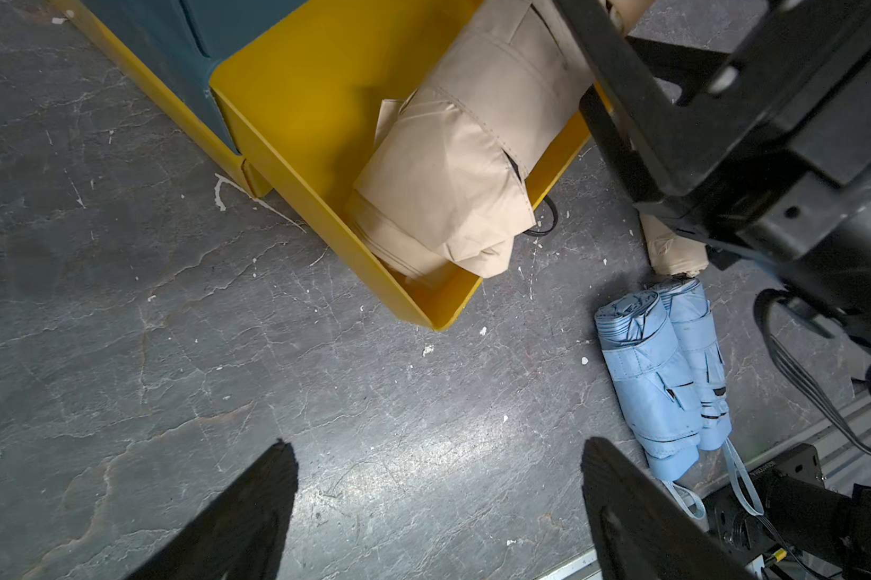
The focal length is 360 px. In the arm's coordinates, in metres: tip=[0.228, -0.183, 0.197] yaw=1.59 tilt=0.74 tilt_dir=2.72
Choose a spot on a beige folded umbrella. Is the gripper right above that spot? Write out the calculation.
Beige folded umbrella: pixel (461, 163)
Going straight down, the gripper lands at: (348, 382)
Offset right in the image: about 0.022 m
Offset up in the image: about 0.099 m
Image right, in the arm's axes = (cos(yaw), sin(yaw)) = (cos(1.59), sin(1.59)) = (-0.019, 1.000)
Image up, in the arm's axes = (-sin(yaw), cos(yaw)) = (-1.000, -0.019)
Move = offset right * image right + offset up * image up = 0.022 * (-0.019, 1.000) + 0.099 * (-1.000, -0.019) = (-0.099, 0.020) m
Target = tip + move = (0.228, -0.183) + (-0.099, 0.020) = (0.129, -0.163) m
Distance to move = sqrt((-0.099)^2 + 0.020^2) = 0.101 m
Lined up (within 0.02 m)? 0.101 >= 0.02, so no
